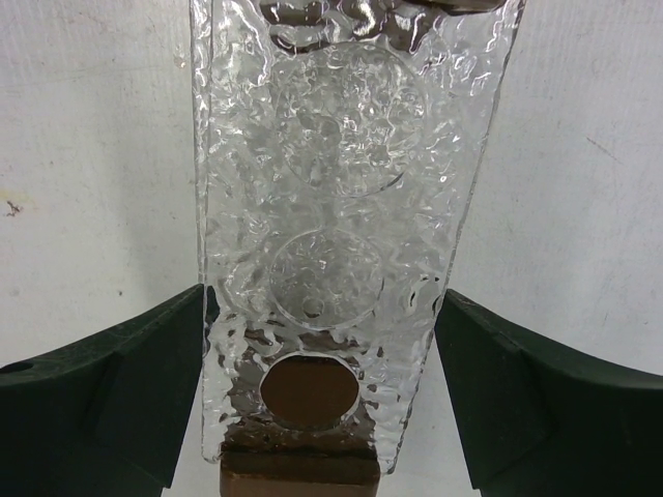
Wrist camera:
Query: Which of these is closer to the viewer: point 554,475 or point 149,463?
Result: point 554,475
Query: how far is point 137,106 from point 94,260 in real life
Answer in centimetres. Digits only.
Result: 7.9
Query: Between point 94,260 and point 161,41, which is at greater depth?
Result: point 94,260
Query: Which is at less depth: point 578,177 or point 285,246?
Result: point 285,246
